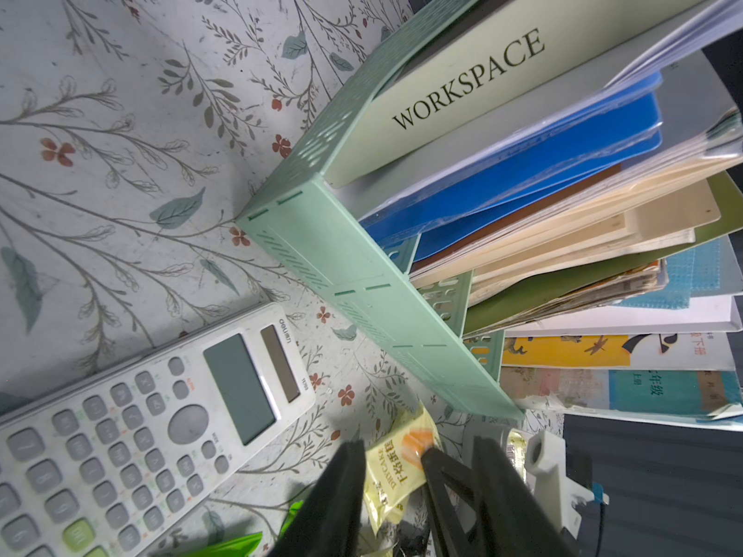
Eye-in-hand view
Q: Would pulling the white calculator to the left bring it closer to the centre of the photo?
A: no
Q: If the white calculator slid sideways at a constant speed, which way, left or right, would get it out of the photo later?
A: right
